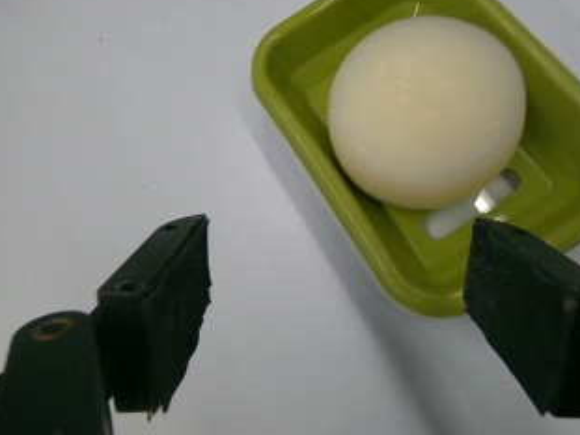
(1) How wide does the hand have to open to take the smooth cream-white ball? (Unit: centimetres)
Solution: 6.2
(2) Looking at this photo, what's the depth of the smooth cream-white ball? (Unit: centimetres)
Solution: 12.8
